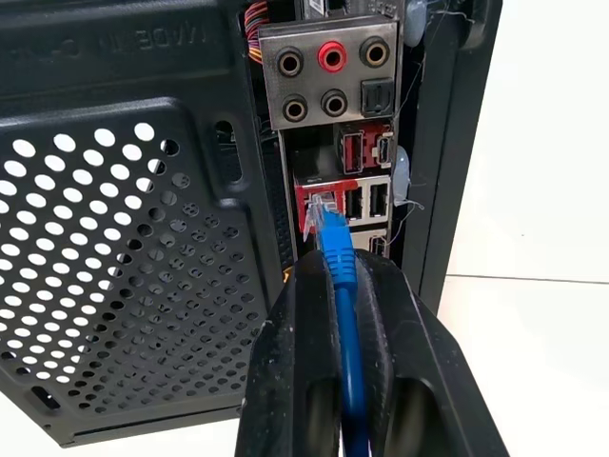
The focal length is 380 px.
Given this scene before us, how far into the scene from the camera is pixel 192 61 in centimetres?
9.5

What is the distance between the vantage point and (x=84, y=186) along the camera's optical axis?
110 mm

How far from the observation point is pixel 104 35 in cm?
8.8

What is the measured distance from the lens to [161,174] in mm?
111

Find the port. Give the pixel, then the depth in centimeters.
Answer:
(324, 197), 11.3 centimeters

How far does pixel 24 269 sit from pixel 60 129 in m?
0.057

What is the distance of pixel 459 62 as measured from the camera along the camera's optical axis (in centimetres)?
10.2

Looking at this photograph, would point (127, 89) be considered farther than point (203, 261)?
No

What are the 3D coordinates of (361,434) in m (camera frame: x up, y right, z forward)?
(-0.035, 0.010, 0.064)

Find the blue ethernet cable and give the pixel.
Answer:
[341, 268]

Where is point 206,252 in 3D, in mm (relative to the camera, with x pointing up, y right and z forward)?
(-7, -33, 130)

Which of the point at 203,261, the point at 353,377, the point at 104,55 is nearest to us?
the point at 353,377

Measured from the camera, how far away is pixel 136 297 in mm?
139

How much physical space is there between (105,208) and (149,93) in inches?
1.59

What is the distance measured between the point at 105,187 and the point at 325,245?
70 millimetres

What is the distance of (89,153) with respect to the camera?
104 mm

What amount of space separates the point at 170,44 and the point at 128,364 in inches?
5.14

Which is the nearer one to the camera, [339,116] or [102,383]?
[339,116]

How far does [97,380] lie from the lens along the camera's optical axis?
16.3cm
